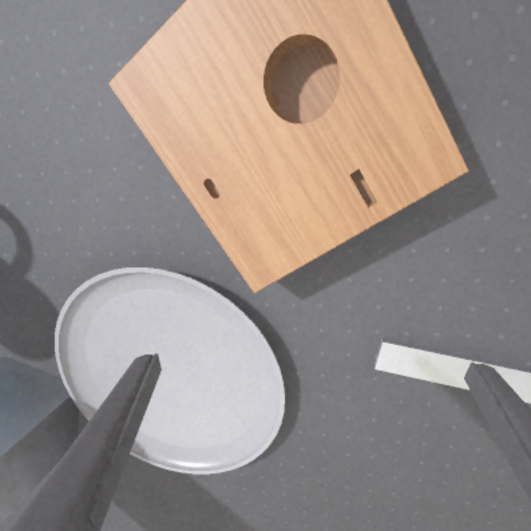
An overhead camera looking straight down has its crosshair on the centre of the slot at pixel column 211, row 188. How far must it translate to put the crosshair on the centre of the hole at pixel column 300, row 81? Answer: 2.4 inches
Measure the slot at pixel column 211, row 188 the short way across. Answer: 0.2 inches
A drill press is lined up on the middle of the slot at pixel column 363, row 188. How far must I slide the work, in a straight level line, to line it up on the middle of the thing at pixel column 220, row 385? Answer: 7.3 inches
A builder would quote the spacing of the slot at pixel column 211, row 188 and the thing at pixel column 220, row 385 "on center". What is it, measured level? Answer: 5.8 inches
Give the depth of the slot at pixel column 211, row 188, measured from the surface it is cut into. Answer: 0.2 inches
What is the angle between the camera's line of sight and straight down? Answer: 23 deg
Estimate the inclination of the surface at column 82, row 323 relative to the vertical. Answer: 70 deg
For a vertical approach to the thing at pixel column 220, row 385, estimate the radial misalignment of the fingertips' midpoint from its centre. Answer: 6.0 inches
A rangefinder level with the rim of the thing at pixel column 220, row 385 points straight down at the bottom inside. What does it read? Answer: 0.4 inches
